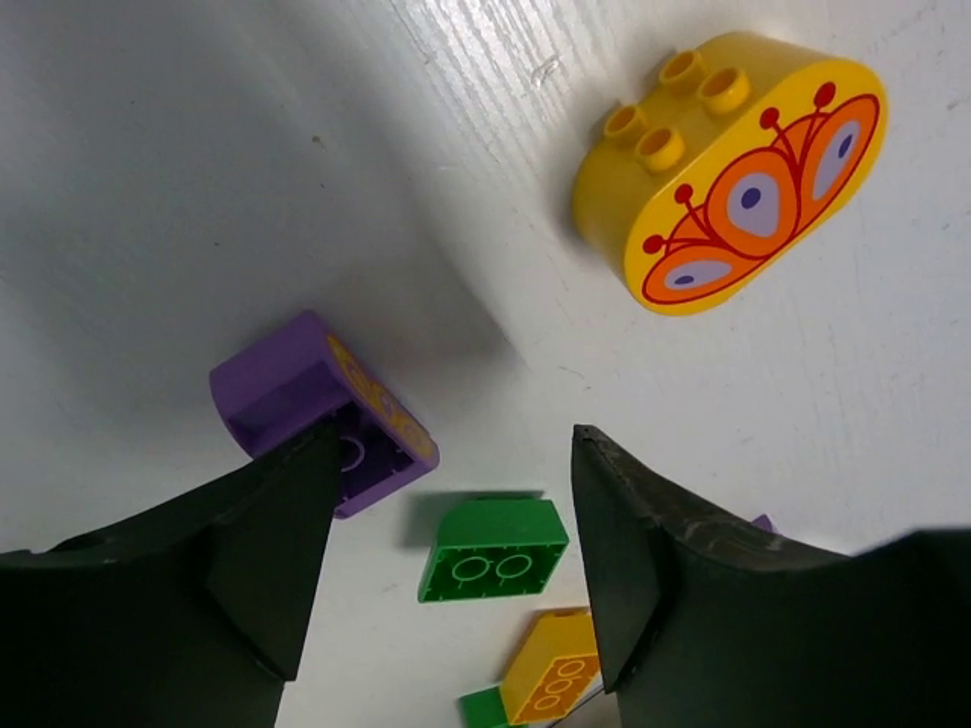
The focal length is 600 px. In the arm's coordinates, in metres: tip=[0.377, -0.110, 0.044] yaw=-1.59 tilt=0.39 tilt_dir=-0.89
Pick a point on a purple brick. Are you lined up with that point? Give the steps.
Purple brick: pixel (298, 378)
Where the gripper would land: (425, 367)
Offset right in the image ≈ -0.034 m
Offset up in the image ≈ 0.015 m
Image right, in the arm's axes = (cos(yaw), sin(yaw)) = (cos(-1.59), sin(-1.59)) = (-0.019, -1.000)
Image up, in the arm's axes = (-sin(yaw), cos(yaw)) = (1.000, -0.019)
Move = offset right × image right + offset up × image up = -0.034 × (-0.019, -1.000) + 0.015 × (1.000, -0.019) = (0.016, 0.034) m
Goal = tip + move = (0.377, -0.110) + (0.016, 0.034) = (0.393, -0.076) m
Length of the move = √(0.016² + 0.034²) = 0.038 m
Lined up (within 0.02 m)? 0.038 ≥ 0.02, so no
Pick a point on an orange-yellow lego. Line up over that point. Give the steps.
Orange-yellow lego: pixel (753, 140)
Where the gripper would land: (425, 367)
Offset right in the image ≈ 0.062 m
Offset up in the image ≈ 0.068 m
Image right, in the arm's axes = (cos(yaw), sin(yaw)) = (cos(-1.59), sin(-1.59)) = (-0.019, -1.000)
Image up, in the arm's axes = (-sin(yaw), cos(yaw)) = (1.000, -0.019)
Move = offset right × image right + offset up × image up = 0.062 × (-0.019, -1.000) + 0.068 × (1.000, -0.019) = (0.067, -0.063) m
Goal = tip + move = (0.377, -0.110) + (0.067, -0.063) = (0.444, -0.173) m
Length of the move = √(0.067² + (-0.063)²) = 0.092 m
Lined up already (within 0.02 m)? 0.092 ≥ 0.02, so no
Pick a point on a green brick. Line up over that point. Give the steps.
Green brick: pixel (501, 546)
Where the gripper would land: (425, 367)
Offset right in the image ≈ 0.017 m
Offset up in the image ≈ -0.061 m
Image right, in the arm's axes = (cos(yaw), sin(yaw)) = (cos(-1.59), sin(-1.59)) = (-0.019, -1.000)
Image up, in the arm's axes = (-sin(yaw), cos(yaw)) = (1.000, -0.019)
Move = offset right × image right + offset up × image up = 0.017 × (-0.019, -1.000) + (-0.061) × (1.000, -0.019) = (-0.061, -0.016) m
Goal = tip + move = (0.377, -0.110) + (-0.061, -0.016) = (0.316, -0.126) m
Length of the move = √((-0.061)² + (-0.016)²) = 0.063 m
Lined up already (within 0.02 m)? 0.063 ≥ 0.02, so no
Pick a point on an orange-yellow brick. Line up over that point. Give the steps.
Orange-yellow brick: pixel (554, 668)
Where the gripper would land: (425, 367)
Offset right in the image ≈ 0.047 m
Offset up in the image ≈ -0.168 m
Image right, in the arm's axes = (cos(yaw), sin(yaw)) = (cos(-1.59), sin(-1.59)) = (-0.019, -1.000)
Image up, in the arm's axes = (-sin(yaw), cos(yaw)) = (1.000, -0.019)
Move = offset right × image right + offset up × image up = 0.047 × (-0.019, -1.000) + (-0.168) × (1.000, -0.019) = (-0.169, -0.044) m
Goal = tip + move = (0.377, -0.110) + (-0.169, -0.044) = (0.208, -0.154) m
Length of the move = √((-0.169)² + (-0.044)²) = 0.175 m
Lined up already (within 0.02 m)? 0.175 ≥ 0.02, so no
